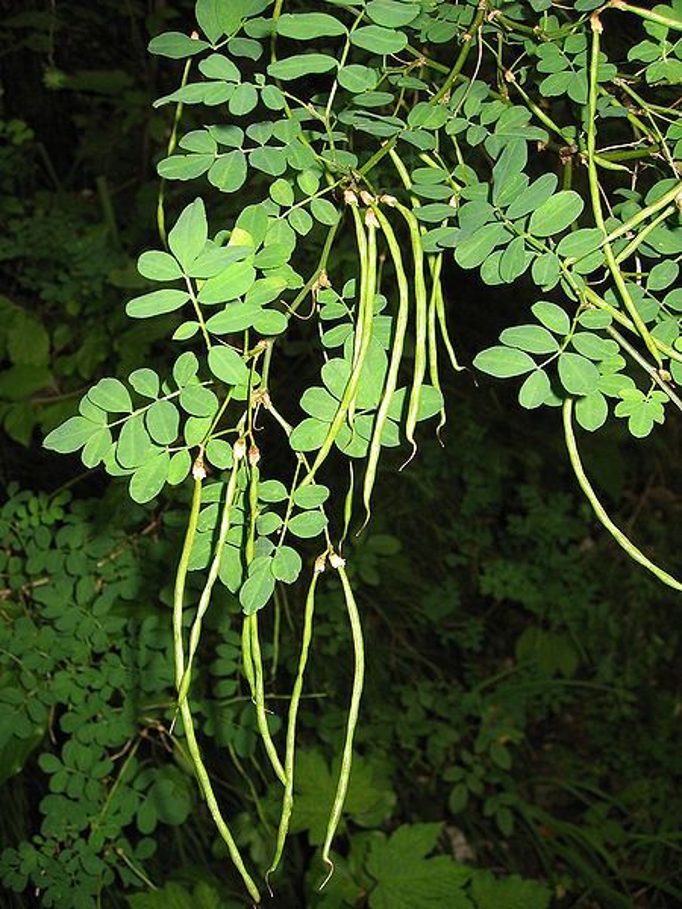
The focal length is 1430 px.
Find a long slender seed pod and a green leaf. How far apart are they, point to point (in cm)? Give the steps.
Long slender seed pod: at (179, 679), depth ≈ 36.1 cm
Green leaf: at (190, 234), depth ≈ 35.0 cm
Difference across the image ≈ 11.1 cm
Depth difference = 36.1 - 35.0 = 1.1 cm
Total distance = √(difference across the image² + depth difference²) = √(11.1² + 1.1²) = 11.2 cm
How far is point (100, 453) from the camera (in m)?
0.369
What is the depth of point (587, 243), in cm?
36.8
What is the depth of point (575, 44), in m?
0.413
